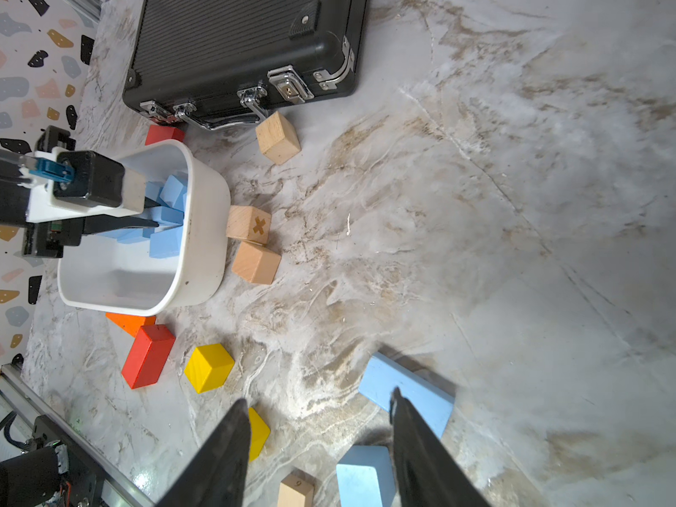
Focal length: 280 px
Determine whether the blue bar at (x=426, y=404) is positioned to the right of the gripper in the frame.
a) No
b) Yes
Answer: b)
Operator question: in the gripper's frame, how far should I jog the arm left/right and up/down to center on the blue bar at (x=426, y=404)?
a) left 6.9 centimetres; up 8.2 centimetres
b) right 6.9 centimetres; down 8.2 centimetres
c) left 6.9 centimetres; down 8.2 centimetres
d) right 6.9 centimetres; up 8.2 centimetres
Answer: b)
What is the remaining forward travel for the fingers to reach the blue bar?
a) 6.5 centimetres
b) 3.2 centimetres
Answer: a)
